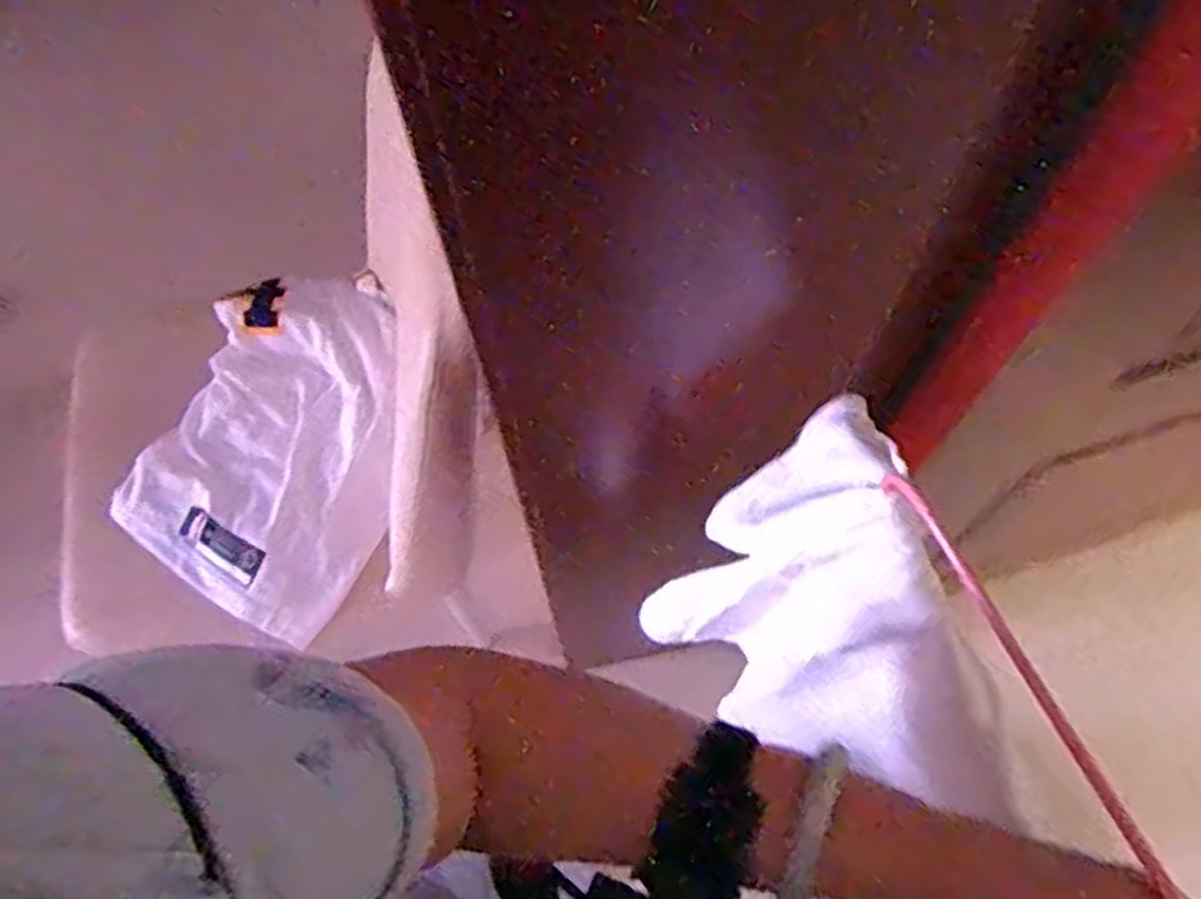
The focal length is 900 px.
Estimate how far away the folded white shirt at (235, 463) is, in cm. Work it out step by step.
Edge pixels: (376, 281), (208, 600)
Actual size: about 40.9 cm
Size in the image = sqrt((376 - 208)^2 + (600 - 281)^2) = 361 px
Depth = focal length * actual size / size in the image = 900 * 40.9 / 361 = 102.0 cm
